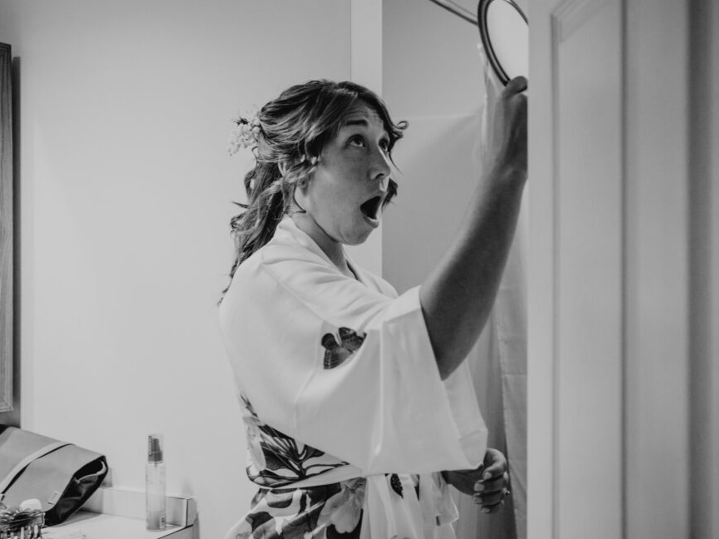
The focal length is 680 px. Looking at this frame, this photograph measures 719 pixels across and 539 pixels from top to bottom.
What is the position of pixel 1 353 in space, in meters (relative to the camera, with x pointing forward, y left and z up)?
(1.84, 0.96, -0.22)

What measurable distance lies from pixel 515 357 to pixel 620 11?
3.41 feet

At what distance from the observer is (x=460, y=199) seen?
5.26 feet

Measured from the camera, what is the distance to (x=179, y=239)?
1.61m

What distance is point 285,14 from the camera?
57.6 inches

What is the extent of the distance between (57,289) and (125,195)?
13.5 inches

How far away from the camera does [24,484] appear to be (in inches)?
64.3

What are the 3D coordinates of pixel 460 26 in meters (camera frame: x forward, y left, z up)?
(1.67, -0.25, 0.59)

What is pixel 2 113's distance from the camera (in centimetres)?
183

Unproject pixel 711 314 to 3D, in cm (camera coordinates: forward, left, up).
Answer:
(39, -20, -3)

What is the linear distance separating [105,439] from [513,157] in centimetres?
146

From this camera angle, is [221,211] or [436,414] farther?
[221,211]

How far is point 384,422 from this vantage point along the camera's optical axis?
25.6 inches

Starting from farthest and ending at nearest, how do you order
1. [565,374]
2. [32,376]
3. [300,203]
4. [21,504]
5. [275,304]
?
[32,376]
[21,504]
[300,203]
[275,304]
[565,374]

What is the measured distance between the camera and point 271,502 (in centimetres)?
89

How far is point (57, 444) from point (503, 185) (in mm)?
1498

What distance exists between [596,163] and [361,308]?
281 millimetres

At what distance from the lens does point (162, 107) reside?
1638mm

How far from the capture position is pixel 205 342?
5.17 ft

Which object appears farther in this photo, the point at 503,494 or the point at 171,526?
the point at 171,526

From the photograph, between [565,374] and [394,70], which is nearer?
[565,374]

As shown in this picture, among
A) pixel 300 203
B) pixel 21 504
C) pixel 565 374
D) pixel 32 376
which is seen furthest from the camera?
pixel 32 376

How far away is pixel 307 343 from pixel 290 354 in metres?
0.03
